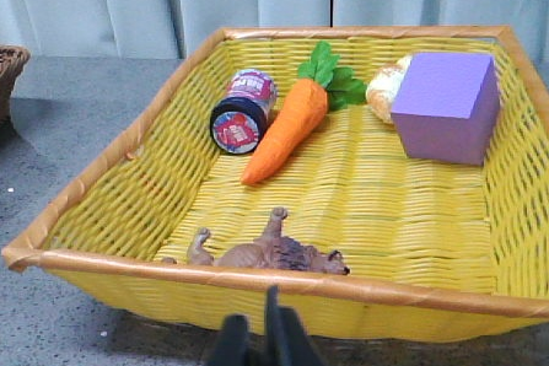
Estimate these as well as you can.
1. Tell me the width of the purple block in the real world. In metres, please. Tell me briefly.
Around 0.085 meters, I'd say.
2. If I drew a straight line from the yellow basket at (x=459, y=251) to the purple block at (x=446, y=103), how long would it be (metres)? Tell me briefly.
Looks like 0.114 meters.
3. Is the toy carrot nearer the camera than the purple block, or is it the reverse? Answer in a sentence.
The purple block is the nearer one.
